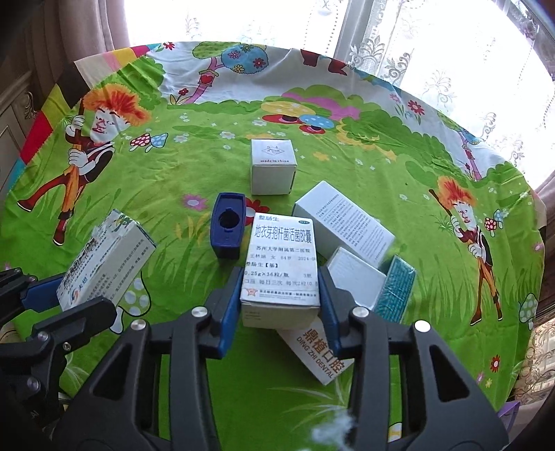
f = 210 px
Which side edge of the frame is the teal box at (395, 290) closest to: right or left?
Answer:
right
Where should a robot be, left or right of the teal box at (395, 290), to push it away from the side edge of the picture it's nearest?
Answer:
right
